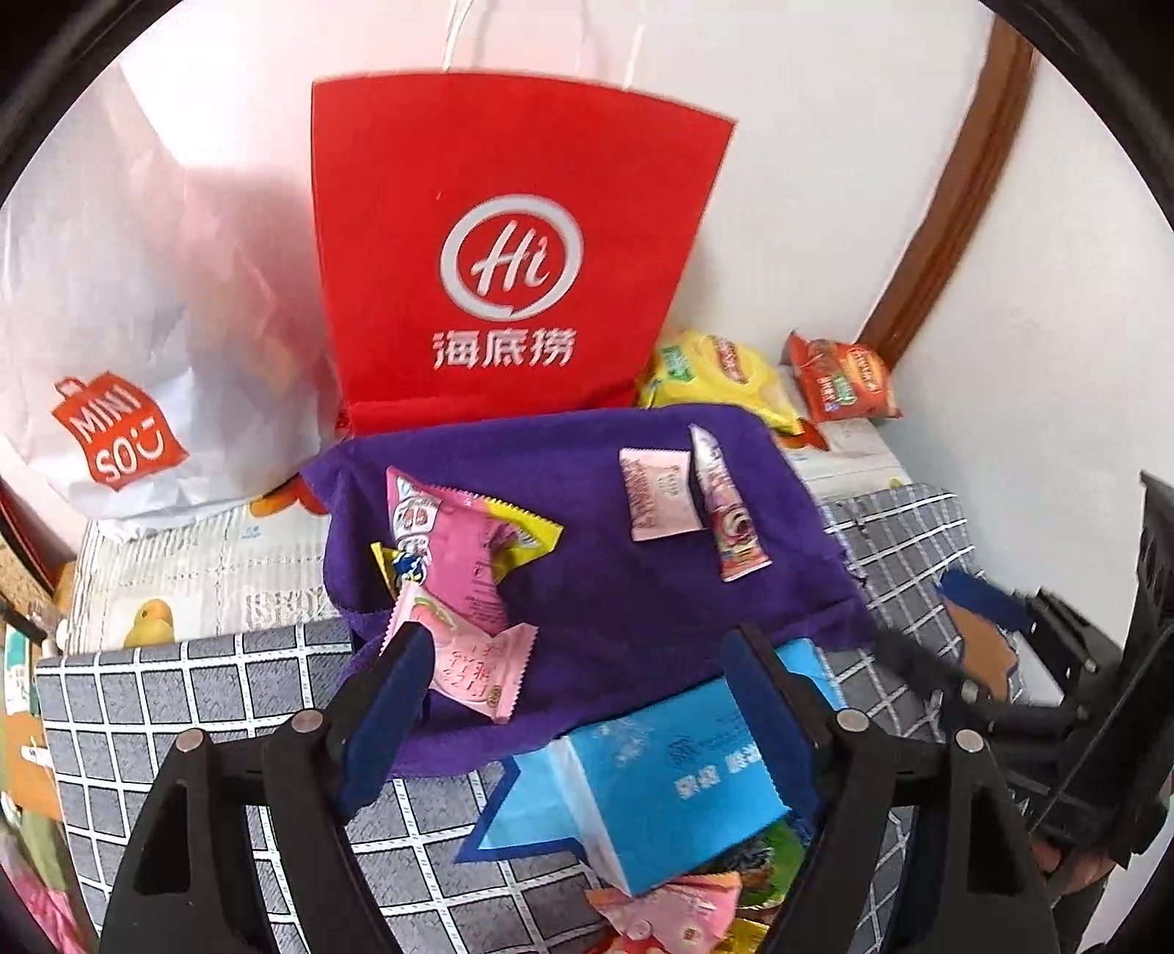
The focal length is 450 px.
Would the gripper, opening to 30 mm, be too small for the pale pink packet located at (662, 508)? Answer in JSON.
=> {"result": true}
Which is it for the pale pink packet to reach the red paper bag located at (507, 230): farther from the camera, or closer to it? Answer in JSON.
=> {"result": "closer"}
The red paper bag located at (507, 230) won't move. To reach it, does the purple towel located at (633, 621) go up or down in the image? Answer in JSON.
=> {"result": "up"}
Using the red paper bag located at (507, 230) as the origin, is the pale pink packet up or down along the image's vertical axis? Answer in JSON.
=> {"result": "down"}
